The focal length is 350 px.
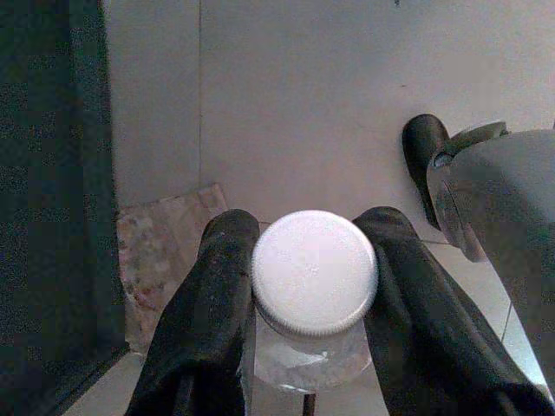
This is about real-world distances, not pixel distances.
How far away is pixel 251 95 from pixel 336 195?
25.0 cm

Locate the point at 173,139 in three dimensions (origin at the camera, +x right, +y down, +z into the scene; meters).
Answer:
(-0.222, -0.140, 0.725)

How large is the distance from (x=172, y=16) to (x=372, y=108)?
42.0cm

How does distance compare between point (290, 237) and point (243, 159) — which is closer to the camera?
point (290, 237)

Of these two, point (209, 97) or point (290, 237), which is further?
point (209, 97)

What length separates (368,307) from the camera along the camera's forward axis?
0.073 m

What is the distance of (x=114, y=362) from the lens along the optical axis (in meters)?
0.842

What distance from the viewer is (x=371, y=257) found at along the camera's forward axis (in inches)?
2.98

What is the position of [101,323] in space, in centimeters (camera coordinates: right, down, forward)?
(-43.6, 28.1, 85.0)

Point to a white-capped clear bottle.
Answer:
[314, 275]

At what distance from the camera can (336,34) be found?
0.614 metres

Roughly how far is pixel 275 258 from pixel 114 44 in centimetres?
79.5

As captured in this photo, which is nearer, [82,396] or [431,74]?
[431,74]

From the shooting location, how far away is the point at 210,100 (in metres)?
0.690

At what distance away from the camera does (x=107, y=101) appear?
0.728 meters

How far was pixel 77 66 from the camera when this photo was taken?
68.9cm

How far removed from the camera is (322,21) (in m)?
0.614

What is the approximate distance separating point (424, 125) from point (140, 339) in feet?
2.601
